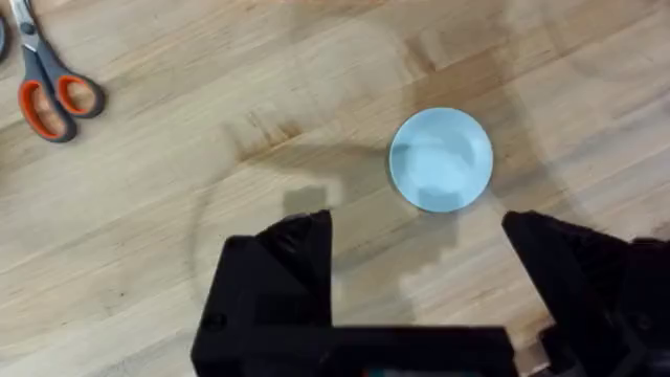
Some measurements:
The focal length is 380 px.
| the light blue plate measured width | 4.6 inches |
